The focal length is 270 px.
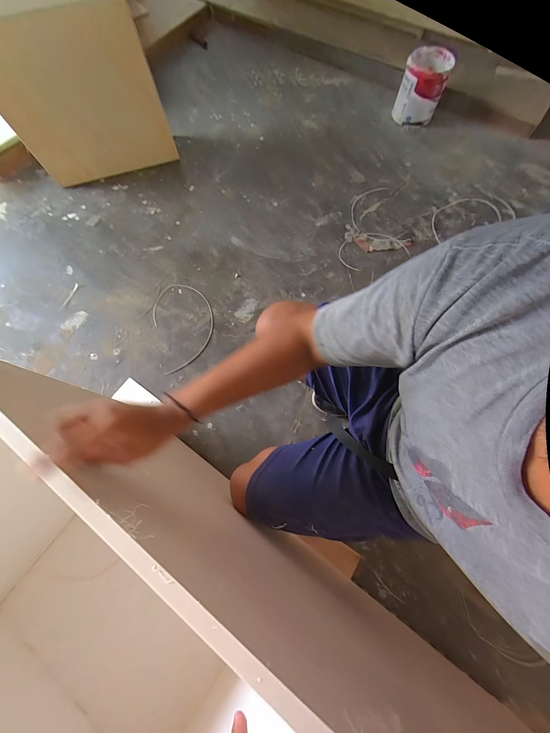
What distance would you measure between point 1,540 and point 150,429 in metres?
0.78

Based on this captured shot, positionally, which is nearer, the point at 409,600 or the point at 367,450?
the point at 367,450

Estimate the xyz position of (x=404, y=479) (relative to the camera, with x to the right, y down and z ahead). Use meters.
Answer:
(0.181, 0.159, 0.380)

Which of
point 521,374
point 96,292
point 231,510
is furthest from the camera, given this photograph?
point 96,292

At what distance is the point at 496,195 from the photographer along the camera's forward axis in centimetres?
118.5

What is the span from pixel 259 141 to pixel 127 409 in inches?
54.08

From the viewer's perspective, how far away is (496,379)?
199 mm

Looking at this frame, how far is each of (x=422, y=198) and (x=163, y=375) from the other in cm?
125.9

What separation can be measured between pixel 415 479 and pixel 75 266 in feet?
4.24

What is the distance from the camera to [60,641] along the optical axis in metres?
0.68

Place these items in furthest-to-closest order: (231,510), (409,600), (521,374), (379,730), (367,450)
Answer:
(409,600), (231,510), (367,450), (379,730), (521,374)

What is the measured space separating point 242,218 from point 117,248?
50.3 centimetres

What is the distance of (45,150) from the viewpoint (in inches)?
43.49

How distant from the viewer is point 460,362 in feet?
0.73

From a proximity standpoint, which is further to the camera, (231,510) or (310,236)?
(310,236)

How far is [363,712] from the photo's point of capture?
256 mm

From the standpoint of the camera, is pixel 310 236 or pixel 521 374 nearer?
pixel 521 374

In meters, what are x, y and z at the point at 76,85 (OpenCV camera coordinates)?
(-0.700, -0.992, 0.955)

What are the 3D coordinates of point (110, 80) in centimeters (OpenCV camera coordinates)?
(-58.5, -101.3, 96.0)

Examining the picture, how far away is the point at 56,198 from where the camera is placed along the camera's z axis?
117.7 cm

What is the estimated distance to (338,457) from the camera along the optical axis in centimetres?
51.7

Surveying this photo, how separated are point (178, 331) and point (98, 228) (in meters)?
0.61

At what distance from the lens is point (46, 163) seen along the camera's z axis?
1137mm
